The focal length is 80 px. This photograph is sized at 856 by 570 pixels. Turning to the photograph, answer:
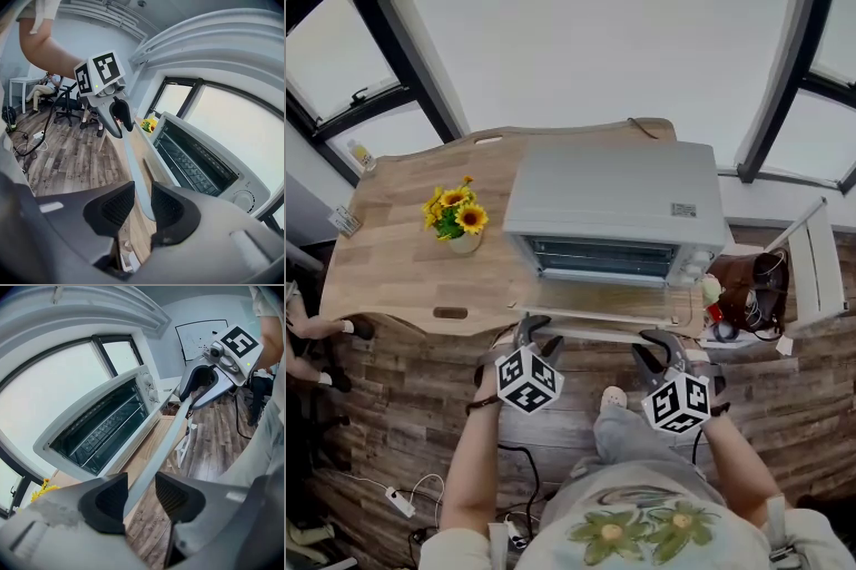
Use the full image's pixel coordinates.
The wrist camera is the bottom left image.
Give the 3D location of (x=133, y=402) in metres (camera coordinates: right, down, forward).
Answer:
(-0.038, -0.114, 0.360)

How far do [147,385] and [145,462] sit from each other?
0.957 ft

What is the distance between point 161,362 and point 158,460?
208.3 centimetres

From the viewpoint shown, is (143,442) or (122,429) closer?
(143,442)

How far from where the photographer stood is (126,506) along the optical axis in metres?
0.076

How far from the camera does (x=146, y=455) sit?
315 mm

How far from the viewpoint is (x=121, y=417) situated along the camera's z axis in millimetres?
517

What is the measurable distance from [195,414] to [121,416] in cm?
140.6

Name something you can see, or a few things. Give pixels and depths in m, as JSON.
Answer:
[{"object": "handle", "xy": [175, 424], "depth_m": 0.134}]

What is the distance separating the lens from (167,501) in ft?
0.216

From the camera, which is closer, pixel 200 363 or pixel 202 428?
pixel 200 363

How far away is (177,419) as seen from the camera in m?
0.140

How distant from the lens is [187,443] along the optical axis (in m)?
0.964

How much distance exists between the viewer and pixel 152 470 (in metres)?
0.102

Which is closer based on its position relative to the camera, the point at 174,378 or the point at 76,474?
the point at 76,474

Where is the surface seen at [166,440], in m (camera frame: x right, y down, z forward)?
(0.035, 0.019, 0.119)

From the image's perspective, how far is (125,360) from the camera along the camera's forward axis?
4.212 feet
